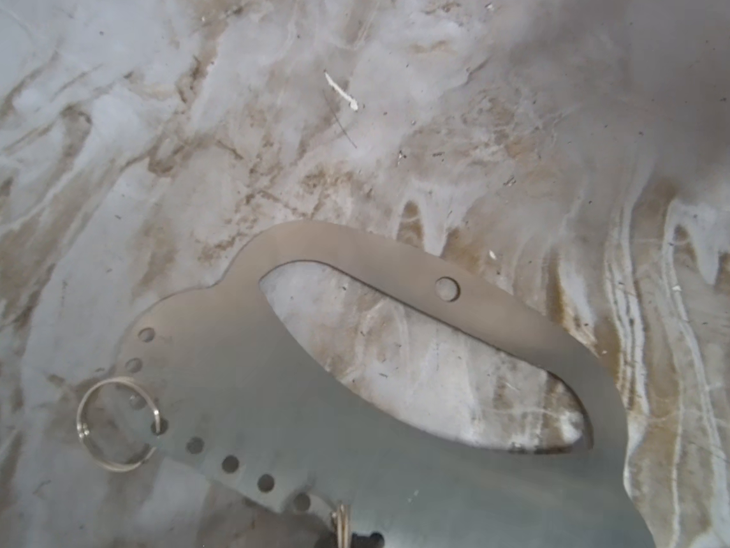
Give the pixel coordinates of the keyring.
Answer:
(157,425)

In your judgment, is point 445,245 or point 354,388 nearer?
point 354,388

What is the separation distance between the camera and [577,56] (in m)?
0.18

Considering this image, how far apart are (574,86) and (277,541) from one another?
18.1cm

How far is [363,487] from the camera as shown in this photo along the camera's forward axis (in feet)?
0.36

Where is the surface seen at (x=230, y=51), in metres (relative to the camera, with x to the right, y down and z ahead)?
(-0.050, -0.075, 0.163)

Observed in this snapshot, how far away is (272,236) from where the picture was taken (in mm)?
137

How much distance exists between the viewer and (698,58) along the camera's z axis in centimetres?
18.7

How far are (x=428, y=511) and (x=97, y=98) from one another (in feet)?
0.54

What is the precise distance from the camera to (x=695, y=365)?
0.447ft

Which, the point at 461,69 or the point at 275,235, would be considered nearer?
the point at 275,235

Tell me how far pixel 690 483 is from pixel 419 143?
129mm

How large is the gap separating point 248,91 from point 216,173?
3.3cm

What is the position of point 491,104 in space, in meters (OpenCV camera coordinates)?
(0.046, -0.057, 0.167)

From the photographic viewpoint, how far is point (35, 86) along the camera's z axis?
149mm

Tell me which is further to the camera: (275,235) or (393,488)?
(275,235)

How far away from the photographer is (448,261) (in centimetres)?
14.1

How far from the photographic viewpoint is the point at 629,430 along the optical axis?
12.6cm

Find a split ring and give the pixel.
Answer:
(340,521)
